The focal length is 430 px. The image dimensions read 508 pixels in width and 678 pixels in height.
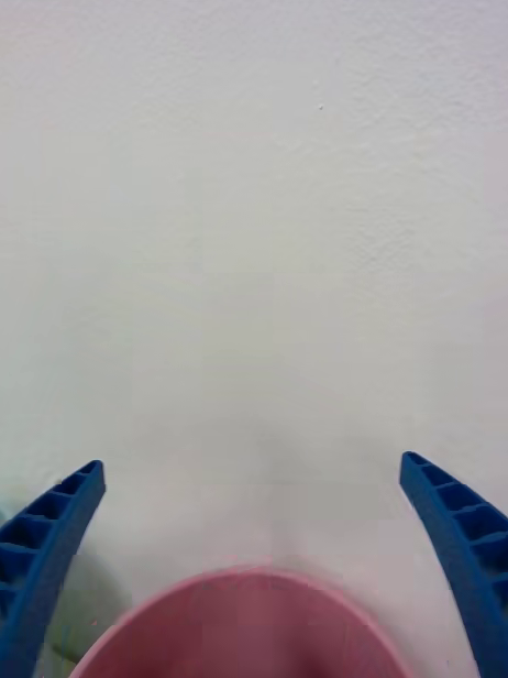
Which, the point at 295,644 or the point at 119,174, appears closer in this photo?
the point at 119,174

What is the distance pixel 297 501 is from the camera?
0.24 meters

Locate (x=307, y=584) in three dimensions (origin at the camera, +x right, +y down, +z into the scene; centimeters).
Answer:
(3.0, 13.8, 23.8)

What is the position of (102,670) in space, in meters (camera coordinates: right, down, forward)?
(-0.077, 0.168, 0.213)

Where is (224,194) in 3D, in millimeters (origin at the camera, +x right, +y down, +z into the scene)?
(-14, -67, 202)

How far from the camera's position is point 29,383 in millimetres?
297

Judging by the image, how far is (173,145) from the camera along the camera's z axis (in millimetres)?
204

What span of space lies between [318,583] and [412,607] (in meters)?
0.05

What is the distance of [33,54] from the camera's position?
219mm

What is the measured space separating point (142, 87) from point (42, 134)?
0.07 m

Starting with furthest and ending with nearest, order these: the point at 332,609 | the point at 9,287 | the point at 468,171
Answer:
the point at 9,287 → the point at 332,609 → the point at 468,171

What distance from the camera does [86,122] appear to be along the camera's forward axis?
8.56 inches

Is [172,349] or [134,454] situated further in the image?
[134,454]

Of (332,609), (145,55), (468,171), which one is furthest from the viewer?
(332,609)

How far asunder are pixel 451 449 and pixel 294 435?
76mm

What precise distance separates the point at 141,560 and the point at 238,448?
149 millimetres

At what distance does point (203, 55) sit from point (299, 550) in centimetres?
26.2

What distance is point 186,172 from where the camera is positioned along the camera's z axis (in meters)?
0.21

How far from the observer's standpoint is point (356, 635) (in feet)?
0.73

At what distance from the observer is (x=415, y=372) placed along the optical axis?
19.1 cm

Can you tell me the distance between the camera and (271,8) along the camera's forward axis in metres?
0.18

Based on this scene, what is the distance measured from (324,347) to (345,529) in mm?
107

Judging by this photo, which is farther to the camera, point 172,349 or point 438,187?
point 172,349
